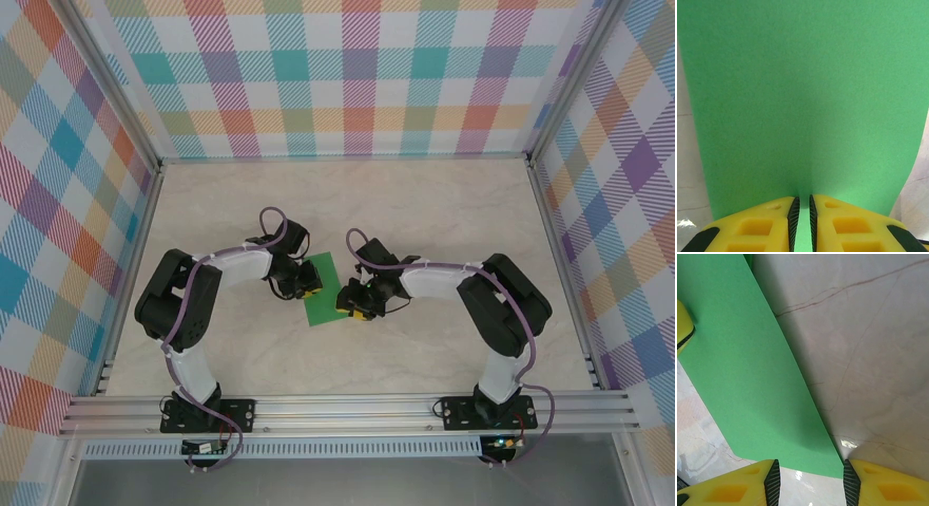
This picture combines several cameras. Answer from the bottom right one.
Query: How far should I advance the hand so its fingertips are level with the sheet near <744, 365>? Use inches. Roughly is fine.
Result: 1 inch
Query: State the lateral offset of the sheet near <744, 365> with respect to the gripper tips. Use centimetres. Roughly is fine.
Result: left: 3 centimetres
